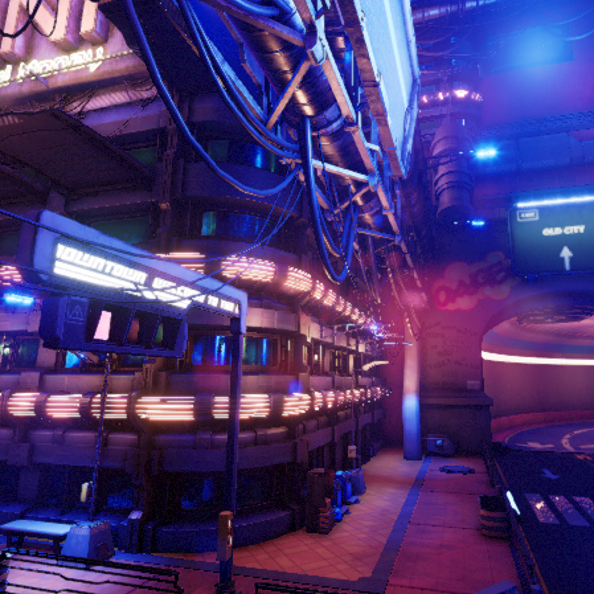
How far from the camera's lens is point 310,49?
267 inches

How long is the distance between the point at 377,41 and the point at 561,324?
50.8 m

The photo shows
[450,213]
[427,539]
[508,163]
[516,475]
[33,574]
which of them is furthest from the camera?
[508,163]

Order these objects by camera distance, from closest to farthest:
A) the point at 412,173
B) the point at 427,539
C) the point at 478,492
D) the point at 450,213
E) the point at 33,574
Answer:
the point at 33,574
the point at 427,539
the point at 412,173
the point at 478,492
the point at 450,213

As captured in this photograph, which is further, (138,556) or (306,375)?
(306,375)

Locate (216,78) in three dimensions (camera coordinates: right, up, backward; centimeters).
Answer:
(-123, 343, -677)

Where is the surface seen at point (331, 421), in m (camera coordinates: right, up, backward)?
(1.78, -6.11, -20.87)

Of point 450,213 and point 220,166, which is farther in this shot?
point 450,213

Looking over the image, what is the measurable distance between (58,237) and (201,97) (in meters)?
12.9

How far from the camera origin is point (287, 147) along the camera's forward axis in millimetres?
9908

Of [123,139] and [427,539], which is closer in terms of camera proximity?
[427,539]

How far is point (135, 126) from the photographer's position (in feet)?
57.2

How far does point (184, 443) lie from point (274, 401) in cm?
314

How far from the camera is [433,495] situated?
1913 centimetres

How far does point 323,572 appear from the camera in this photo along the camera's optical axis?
1180 centimetres

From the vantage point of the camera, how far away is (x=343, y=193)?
525 inches

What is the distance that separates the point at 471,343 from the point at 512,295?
4.80 meters

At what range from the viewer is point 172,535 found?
13.7m

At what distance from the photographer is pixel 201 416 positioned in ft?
44.8

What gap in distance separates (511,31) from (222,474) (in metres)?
50.0

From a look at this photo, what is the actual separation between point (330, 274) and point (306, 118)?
11.9 feet

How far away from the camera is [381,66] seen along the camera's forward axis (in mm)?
8283

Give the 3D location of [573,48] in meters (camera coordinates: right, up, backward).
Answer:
(29.89, 26.92, -42.40)
